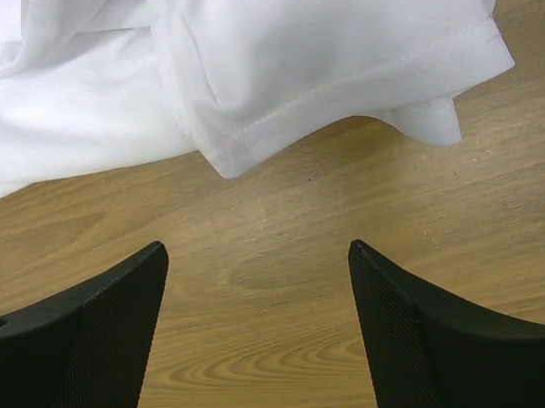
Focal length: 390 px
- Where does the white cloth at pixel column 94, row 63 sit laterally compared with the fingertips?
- left: 7.6 cm
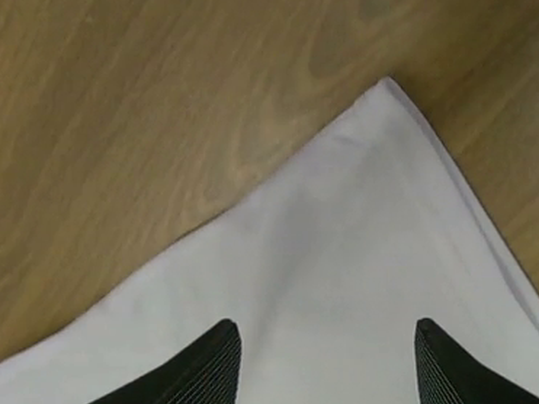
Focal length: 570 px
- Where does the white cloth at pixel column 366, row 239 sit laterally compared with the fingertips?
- right: 1.4 cm
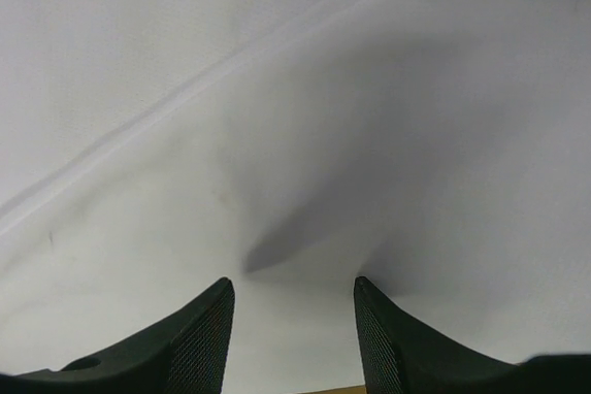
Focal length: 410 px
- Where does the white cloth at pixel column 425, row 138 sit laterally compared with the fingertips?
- right: 4.0 cm
